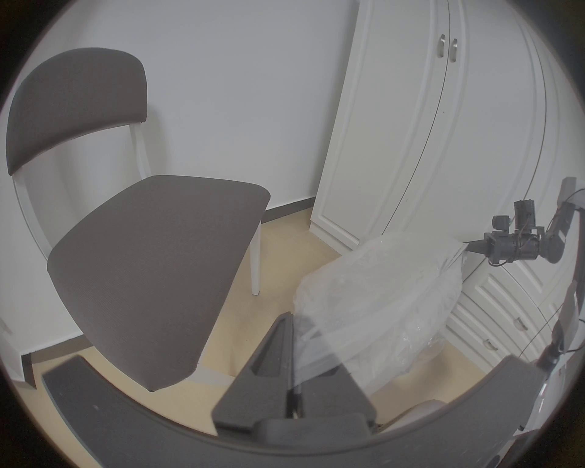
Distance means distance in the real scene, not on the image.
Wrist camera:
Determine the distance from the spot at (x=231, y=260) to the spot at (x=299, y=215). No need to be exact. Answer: The distance is about 97 centimeters.
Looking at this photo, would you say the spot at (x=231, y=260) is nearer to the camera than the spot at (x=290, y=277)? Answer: yes
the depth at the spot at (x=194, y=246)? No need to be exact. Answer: Close to 18 centimeters.
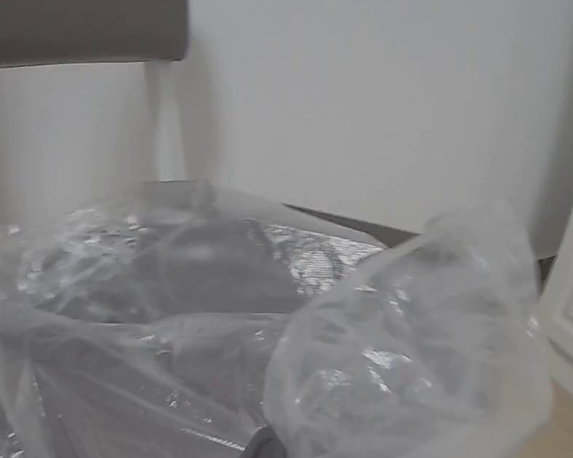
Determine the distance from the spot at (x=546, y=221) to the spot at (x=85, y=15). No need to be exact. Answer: The distance is about 115 centimeters.
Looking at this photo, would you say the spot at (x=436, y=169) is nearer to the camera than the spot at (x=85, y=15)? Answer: no
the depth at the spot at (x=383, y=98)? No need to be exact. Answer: Close to 65 centimeters.
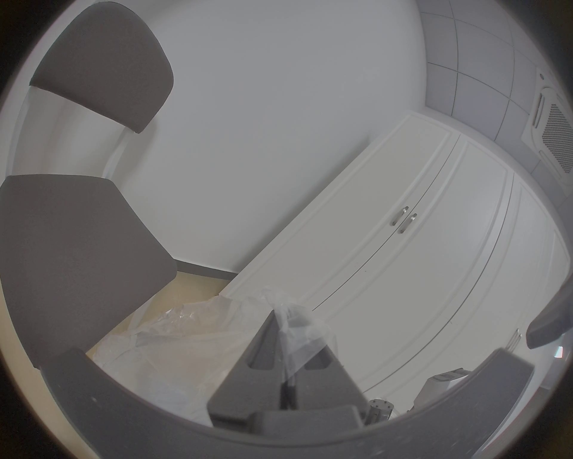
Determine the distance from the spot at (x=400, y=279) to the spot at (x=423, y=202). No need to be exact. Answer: The distance is about 34 centimeters.
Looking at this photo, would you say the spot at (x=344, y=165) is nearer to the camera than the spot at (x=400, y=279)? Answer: no
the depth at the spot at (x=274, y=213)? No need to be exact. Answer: Close to 99 centimeters.
